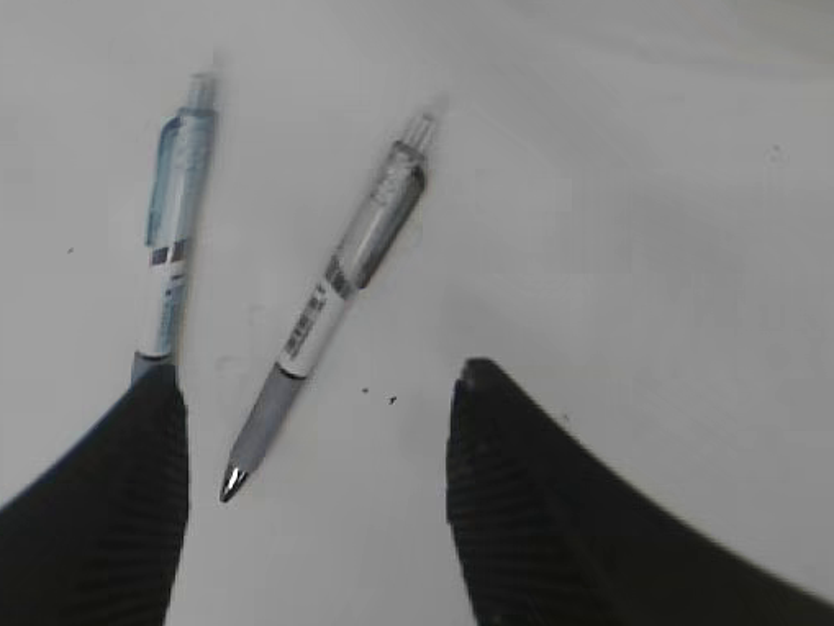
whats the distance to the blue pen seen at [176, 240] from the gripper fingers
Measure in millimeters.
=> about 153 millimetres
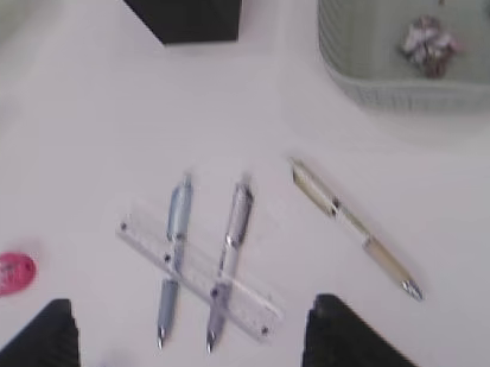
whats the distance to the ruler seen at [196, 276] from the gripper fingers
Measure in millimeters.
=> about 359 millimetres
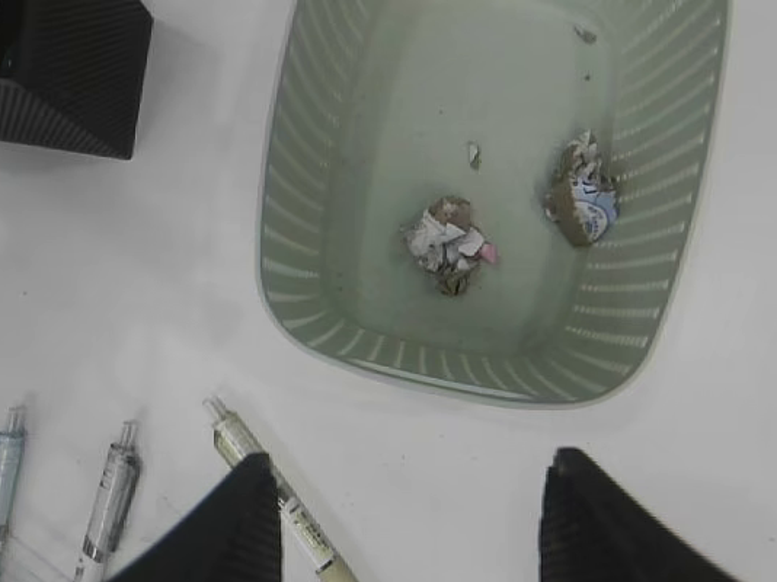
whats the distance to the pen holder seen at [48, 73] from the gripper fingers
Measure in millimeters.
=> about 218 millimetres
